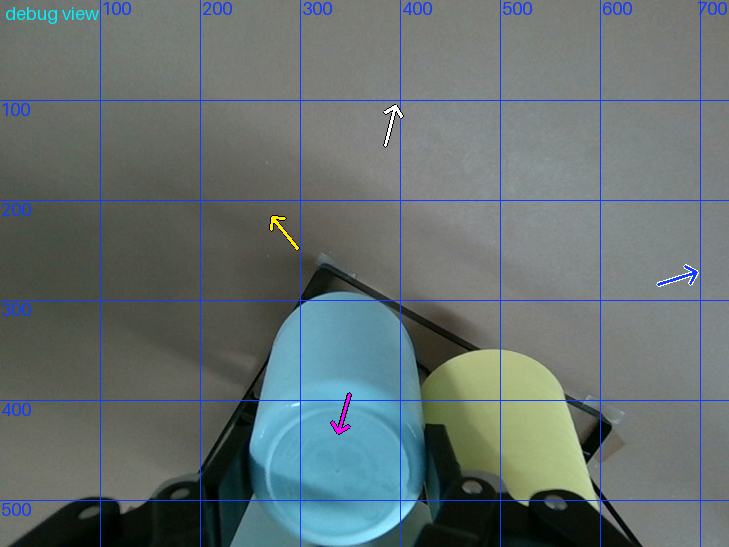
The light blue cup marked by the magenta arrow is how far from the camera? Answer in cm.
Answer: 13.5cm.
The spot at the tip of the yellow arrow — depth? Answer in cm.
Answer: 28.1cm.
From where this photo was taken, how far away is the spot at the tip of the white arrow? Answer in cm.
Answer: 26.5cm.
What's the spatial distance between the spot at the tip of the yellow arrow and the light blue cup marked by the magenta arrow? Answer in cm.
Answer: 17.7cm.
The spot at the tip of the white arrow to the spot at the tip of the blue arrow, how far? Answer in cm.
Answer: 22.4cm.
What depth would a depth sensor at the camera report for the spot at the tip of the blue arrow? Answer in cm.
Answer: 28.7cm.
